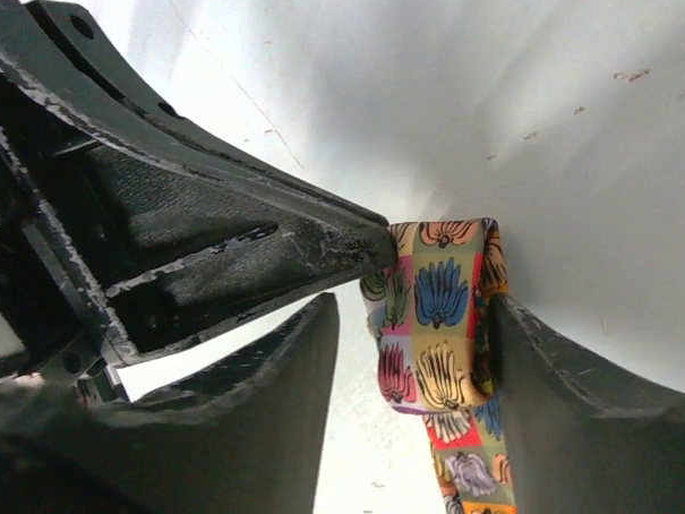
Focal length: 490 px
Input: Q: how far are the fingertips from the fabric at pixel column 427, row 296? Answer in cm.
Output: 1.3cm.
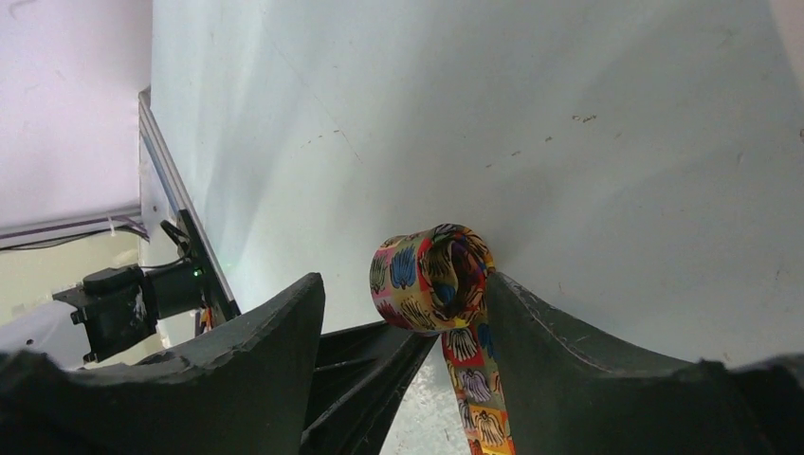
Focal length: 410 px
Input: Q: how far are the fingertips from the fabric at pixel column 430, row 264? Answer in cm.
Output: 2.1cm.
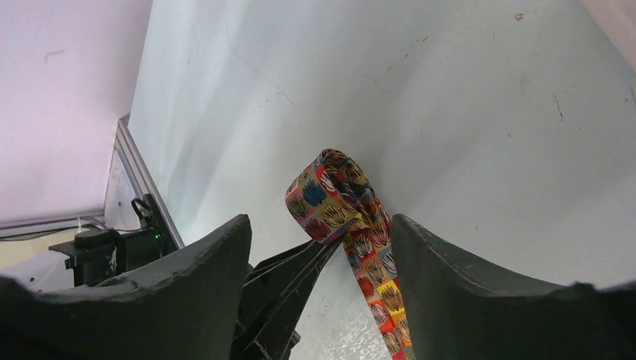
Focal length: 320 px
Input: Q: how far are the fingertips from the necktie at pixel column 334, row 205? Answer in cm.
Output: 8.6cm.
